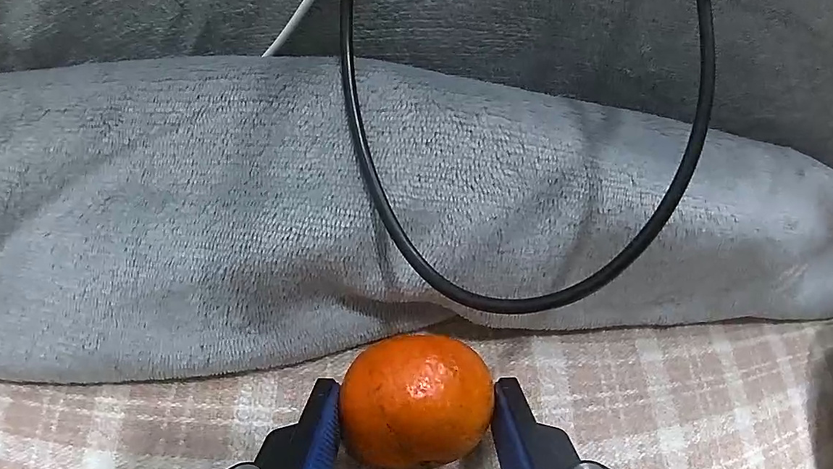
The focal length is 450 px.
- How wide does the hand have to open to take the mandarin at (416, 394)?
- 1.5 in
- Camera distance of the grey blanket at (170, 217)?
- 4.0 in
- The mandarin at (416, 394) is how far from the camera?
- 3.9 in
- Tell me how far it is between the grey blanket at (170, 217) and the mandarin at (416, 394).
- 3.0 in
